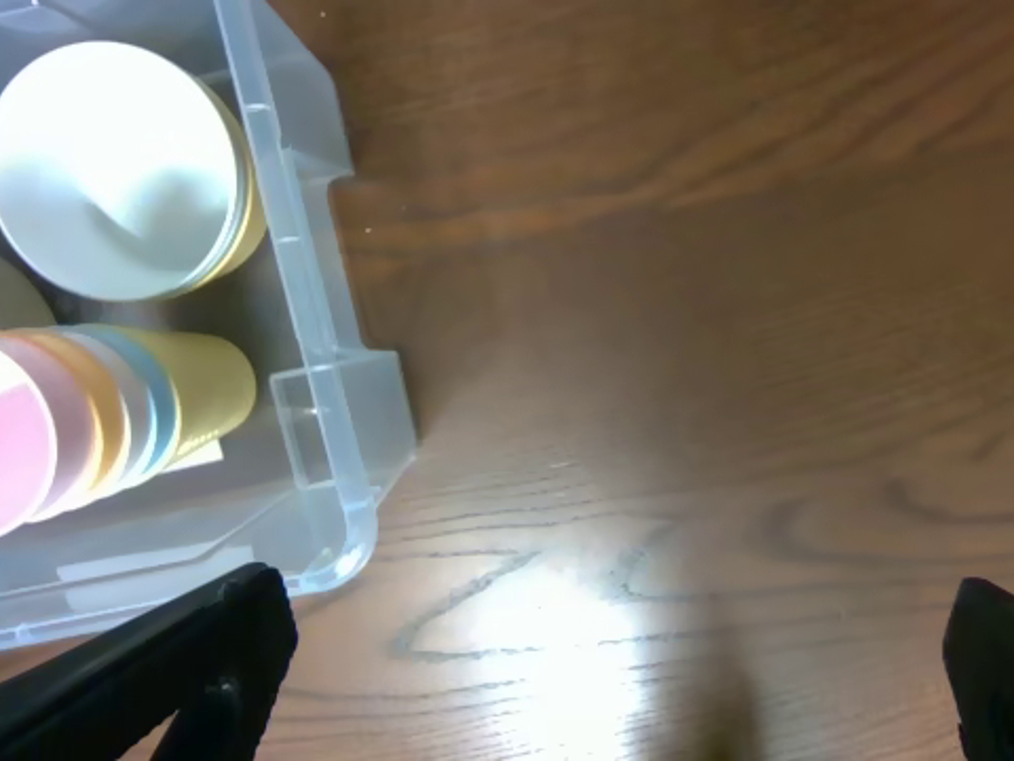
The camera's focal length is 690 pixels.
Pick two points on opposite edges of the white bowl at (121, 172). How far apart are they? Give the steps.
Real span ≈ 11.6 cm
Opposite edges: (85, 43), (149, 299)
Span in the image = √((149 − 85)² + (299 − 43)²) = 264 px
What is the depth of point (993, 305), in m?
0.388
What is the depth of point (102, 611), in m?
0.281
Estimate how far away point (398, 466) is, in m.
0.386
